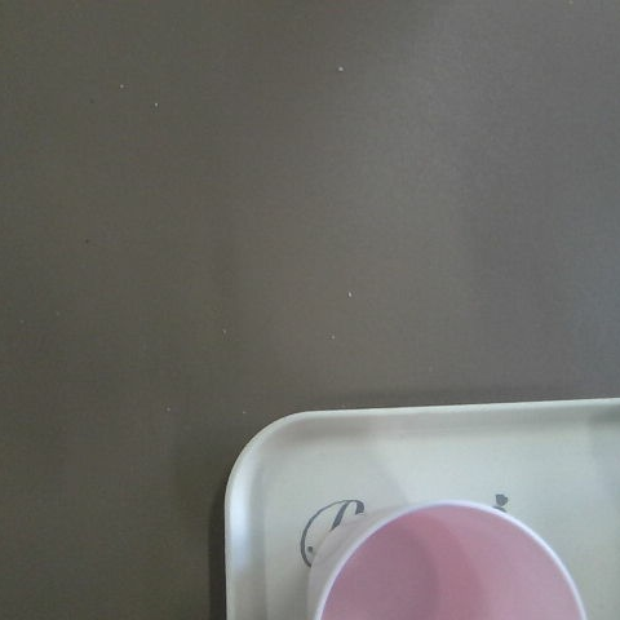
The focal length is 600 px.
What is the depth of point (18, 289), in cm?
24.6
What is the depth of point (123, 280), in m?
0.252
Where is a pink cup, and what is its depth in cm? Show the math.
Position in the image: (441, 561)
Opposite edges: (314, 560), (559, 560)
Span in pixels = 559 - 314 = 245 px
Actual span ≈ 8.9 cm
Distance from the camera = focal length * actual span / span in pixels = 600 * 8.9 / 245 = 21.8 cm
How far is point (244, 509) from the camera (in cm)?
23.4
